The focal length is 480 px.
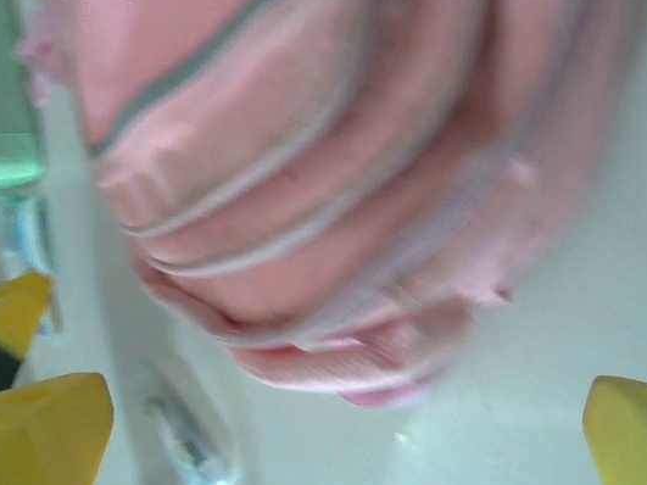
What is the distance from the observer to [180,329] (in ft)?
1.364

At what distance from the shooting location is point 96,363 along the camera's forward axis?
0.543m

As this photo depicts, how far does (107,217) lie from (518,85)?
409 millimetres

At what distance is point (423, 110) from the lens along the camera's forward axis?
15.2cm

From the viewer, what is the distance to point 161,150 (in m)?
0.226

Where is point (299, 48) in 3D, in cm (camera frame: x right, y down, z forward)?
(-0.8, -6.6, 16.0)

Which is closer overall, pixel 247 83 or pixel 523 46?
pixel 523 46

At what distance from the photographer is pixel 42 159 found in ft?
1.731

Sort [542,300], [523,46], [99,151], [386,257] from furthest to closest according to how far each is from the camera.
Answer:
[99,151]
[542,300]
[386,257]
[523,46]

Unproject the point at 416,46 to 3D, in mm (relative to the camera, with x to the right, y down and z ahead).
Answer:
(29, -62, 147)

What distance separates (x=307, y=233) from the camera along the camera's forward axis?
0.631ft

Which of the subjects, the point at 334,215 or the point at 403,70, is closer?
the point at 403,70

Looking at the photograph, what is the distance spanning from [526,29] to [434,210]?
63 mm

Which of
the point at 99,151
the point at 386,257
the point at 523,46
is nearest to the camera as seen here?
the point at 523,46

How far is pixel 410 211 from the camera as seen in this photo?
6.69 inches

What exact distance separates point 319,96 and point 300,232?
0.184 feet

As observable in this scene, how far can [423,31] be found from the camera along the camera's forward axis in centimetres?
14.6

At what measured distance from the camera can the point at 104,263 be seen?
0.482m

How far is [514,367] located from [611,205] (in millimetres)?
90

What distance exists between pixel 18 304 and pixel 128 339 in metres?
0.214

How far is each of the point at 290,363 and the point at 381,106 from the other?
13.2 cm

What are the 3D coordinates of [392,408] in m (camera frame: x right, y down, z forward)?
(0.041, 0.099, 0.285)

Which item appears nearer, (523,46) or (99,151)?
(523,46)
